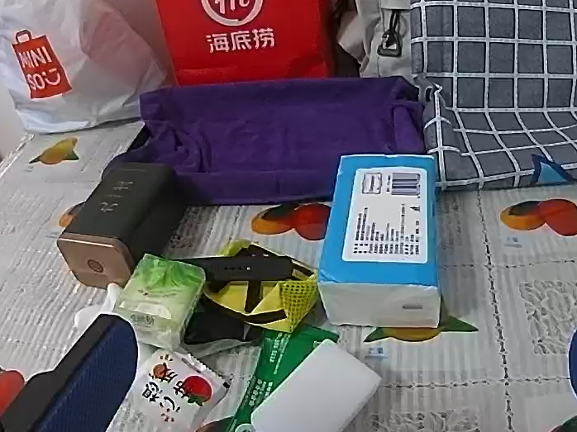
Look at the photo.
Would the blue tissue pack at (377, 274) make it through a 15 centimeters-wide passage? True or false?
true
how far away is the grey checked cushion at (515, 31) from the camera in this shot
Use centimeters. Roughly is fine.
Depth: 58 centimeters.
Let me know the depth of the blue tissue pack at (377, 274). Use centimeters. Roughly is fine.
The camera is 36 centimeters from the blue tissue pack at (377, 274).
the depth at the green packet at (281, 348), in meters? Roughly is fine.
I'd estimate 0.37 meters.
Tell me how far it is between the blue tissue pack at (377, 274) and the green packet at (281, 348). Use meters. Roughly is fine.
0.09 meters or so.
